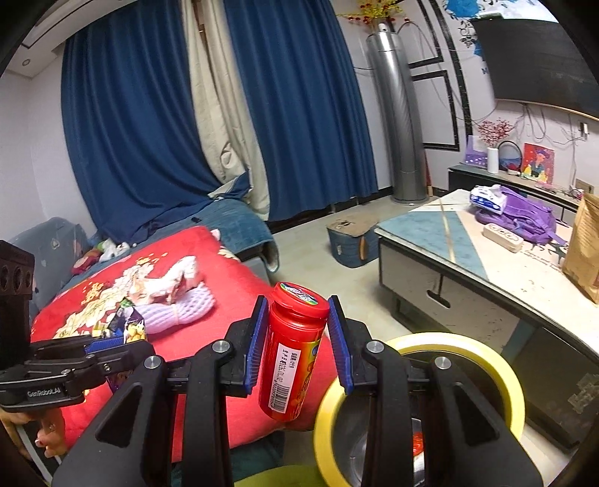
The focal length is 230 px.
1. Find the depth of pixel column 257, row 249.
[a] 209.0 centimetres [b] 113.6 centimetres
b
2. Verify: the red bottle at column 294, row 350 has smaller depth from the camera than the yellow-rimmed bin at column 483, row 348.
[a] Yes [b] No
a
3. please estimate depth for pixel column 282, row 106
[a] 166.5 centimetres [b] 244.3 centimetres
a
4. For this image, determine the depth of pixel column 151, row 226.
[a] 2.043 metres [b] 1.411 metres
b
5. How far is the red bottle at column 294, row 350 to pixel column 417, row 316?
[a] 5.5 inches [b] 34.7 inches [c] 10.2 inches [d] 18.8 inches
b
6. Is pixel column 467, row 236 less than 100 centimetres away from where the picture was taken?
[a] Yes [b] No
a
